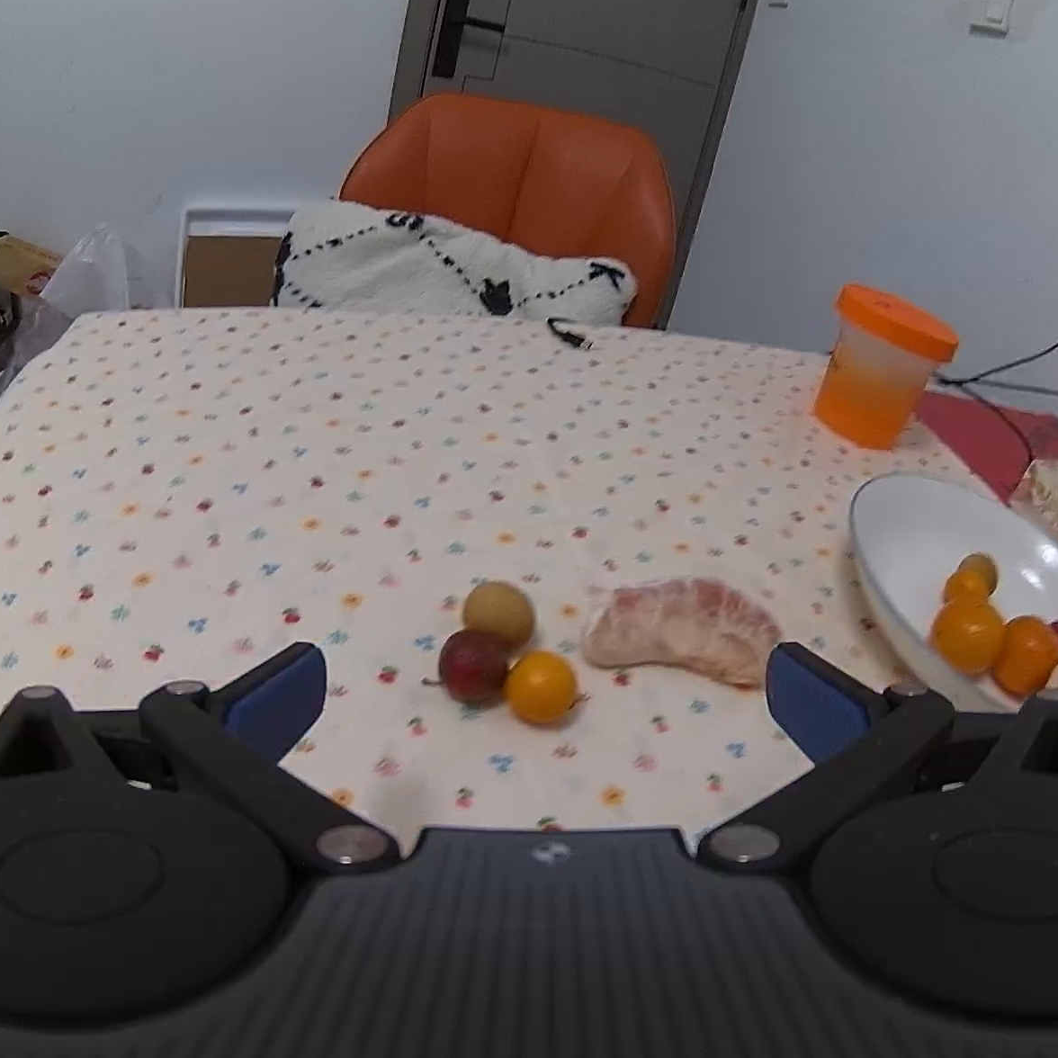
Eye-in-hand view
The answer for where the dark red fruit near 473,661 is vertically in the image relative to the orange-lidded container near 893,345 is down.
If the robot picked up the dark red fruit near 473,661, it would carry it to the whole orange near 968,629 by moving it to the right in the frame.
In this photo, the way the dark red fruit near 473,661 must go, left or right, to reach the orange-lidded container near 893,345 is right.
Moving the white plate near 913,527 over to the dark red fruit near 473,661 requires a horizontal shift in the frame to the left.
